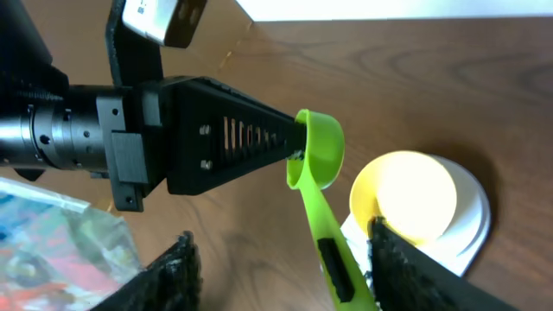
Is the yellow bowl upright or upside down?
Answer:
Upright
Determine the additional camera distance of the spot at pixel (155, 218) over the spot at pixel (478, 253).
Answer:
Close to 469 millimetres.
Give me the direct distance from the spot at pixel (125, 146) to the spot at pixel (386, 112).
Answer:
Around 447 millimetres, point to point.
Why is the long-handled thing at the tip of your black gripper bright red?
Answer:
It isn't red; the long-handled thing at the gripper's tip is bright green.
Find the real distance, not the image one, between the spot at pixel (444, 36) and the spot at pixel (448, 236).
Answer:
They're about 354 millimetres apart.
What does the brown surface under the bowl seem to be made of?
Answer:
Wood
